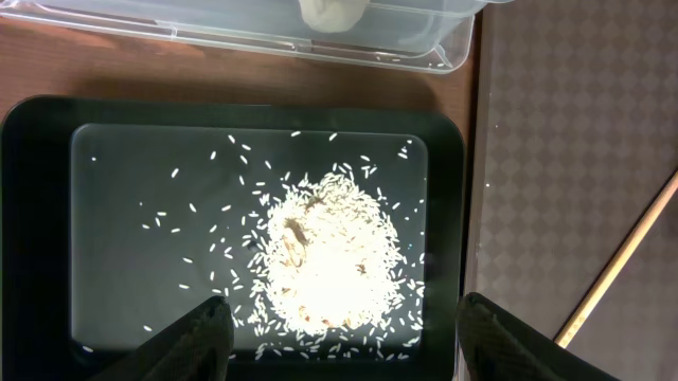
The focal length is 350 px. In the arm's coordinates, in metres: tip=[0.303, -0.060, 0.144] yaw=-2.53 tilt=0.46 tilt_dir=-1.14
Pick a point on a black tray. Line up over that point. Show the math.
Black tray: pixel (43, 354)
Going straight down, the gripper lands at: (321, 237)
Error right in the picture ≈ -0.178 m
Error up in the picture ≈ -0.074 m
Picture right, in the arm's axes = (cos(yaw), sin(yaw)) = (cos(-2.53), sin(-2.53)) = (-0.819, -0.574)
Picture up, in the arm's axes = (-sin(yaw), cos(yaw)) = (0.574, -0.819)
Move = error right × picture right + error up × picture up = -0.178 × (-0.819, -0.574) + (-0.074) × (0.574, -0.819) = (0.103, 0.163) m
New position = tip + move = (0.303, -0.060) + (0.103, 0.163) = (0.406, 0.103) m
Distance to move = √(0.103² + 0.163²) = 0.193 m
Lined up before the move (within 0.02 m)? 0.193 ≥ 0.02, so no
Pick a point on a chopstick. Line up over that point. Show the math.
Chopstick: pixel (604, 282)
Going straight down, the gripper lands at: (321, 237)
Error right in the picture ≈ 0.215 m
Error up in the picture ≈ -0.033 m
Picture right, in the arm's axes = (cos(yaw), sin(yaw)) = (cos(-2.53), sin(-2.53)) = (-0.819, -0.574)
Picture up, in the arm's axes = (-sin(yaw), cos(yaw)) = (0.574, -0.819)
Move = error right × picture right + error up × picture up = 0.215 × (-0.819, -0.574) + (-0.033) × (0.574, -0.819) = (-0.195, -0.096) m
New position = tip + move = (0.303, -0.060) + (-0.195, -0.096) = (0.108, -0.156) m
Distance to move = √((-0.195)² + (-0.096)²) = 0.217 m
Lined up before the move (within 0.02 m)? 0.217 ≥ 0.02, so no
